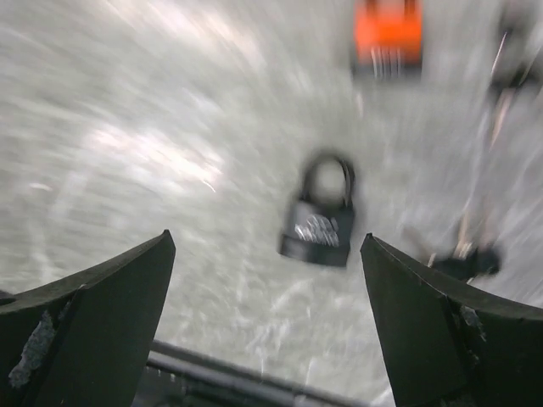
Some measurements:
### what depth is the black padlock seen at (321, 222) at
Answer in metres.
0.255 m

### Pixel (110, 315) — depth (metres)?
0.095 m

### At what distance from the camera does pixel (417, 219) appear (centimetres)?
27.2 cm

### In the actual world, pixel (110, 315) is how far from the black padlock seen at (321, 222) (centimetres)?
18.0 cm

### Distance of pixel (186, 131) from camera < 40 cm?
yes

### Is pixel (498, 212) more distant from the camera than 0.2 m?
yes

